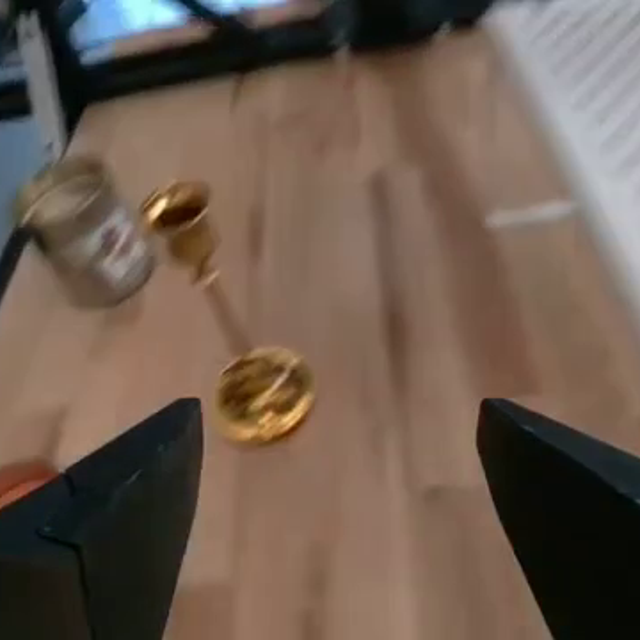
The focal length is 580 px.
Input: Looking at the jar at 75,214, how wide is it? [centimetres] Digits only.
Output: 6.6
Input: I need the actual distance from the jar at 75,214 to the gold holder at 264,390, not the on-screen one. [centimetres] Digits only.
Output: 17.8
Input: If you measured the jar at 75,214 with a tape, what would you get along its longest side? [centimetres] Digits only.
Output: 11.5
